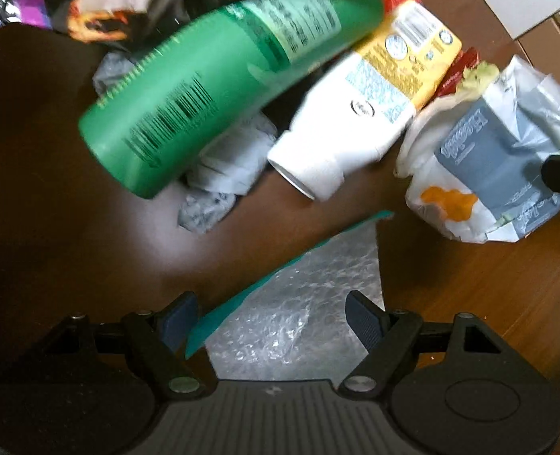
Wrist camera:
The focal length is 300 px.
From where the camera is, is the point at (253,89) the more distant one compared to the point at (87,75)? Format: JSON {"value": false}
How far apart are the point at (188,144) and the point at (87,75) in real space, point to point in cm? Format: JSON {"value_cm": 11.1}
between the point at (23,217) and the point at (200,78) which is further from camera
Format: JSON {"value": "point at (23,217)"}
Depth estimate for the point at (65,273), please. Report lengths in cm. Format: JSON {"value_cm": 14.3}
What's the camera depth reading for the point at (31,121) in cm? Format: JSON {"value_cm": 13.9}
